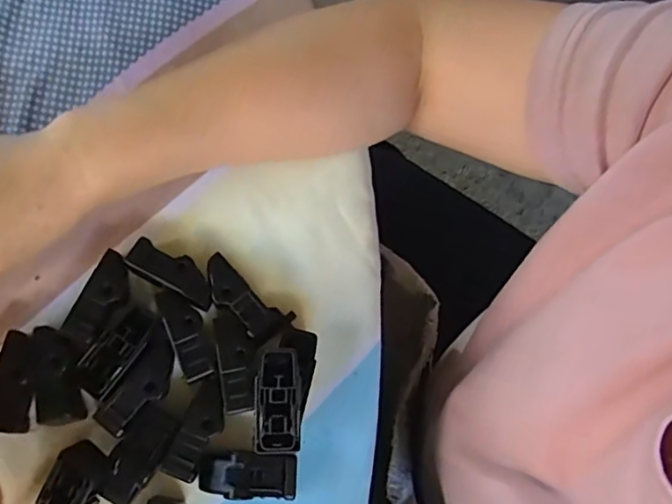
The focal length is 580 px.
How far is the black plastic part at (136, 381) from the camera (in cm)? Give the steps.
Edge pixels: (169, 341), (108, 432)
Actual size ≈ 5.6 cm
Size in pixels = √((169 − 108)² + (432 − 341)²) = 110 px
Depth = focal length × actual size ÷ size in pixels = 580 × 5.6 ÷ 110 = 29.5 cm
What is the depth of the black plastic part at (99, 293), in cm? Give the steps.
Edge pixels: (125, 264), (73, 342)
Actual size ≈ 5.0 cm
Size in pixels = √((125 − 73)² + (342 − 264)²) = 94 px
Depth = focal length × actual size ÷ size in pixels = 580 × 5.0 ÷ 94 = 30.9 cm
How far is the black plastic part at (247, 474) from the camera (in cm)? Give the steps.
Edge pixels: (199, 474), (297, 474)
Actual size ≈ 4.9 cm
Size in pixels = 297 − 199 = 98 px
Depth = focal length × actual size ÷ size in pixels = 580 × 4.9 ÷ 98 = 29.0 cm
